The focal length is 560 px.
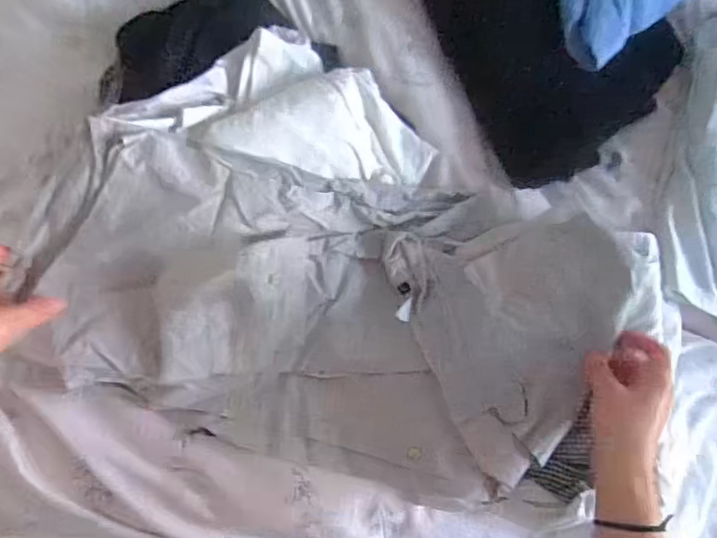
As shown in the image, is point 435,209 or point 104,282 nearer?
point 104,282

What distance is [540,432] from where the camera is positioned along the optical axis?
1.595 feet

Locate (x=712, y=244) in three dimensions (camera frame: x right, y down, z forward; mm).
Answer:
(360, -25, 551)

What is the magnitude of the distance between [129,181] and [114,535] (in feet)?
1.05

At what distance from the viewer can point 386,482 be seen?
0.52 m

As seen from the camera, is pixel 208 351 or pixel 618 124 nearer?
pixel 208 351

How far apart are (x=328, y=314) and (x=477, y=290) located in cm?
14.1

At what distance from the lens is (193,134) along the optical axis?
0.46 metres

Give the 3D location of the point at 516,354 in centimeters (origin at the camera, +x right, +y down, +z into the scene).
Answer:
(14.2, 7.7, 49.4)

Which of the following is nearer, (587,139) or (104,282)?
(104,282)

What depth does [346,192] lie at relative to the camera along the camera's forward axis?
1.654 ft

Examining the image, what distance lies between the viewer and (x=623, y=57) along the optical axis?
53.2 cm

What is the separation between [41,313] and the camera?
1.417 ft

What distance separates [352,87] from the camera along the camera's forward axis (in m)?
0.50

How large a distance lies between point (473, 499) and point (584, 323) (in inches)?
7.46

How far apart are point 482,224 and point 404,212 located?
0.07 m

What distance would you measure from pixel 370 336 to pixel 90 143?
0.921ft

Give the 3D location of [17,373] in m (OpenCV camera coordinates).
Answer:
(-0.285, 0.088, 0.487)

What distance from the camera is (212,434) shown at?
51.3 cm

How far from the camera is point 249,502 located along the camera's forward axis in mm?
516

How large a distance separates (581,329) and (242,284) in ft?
0.97
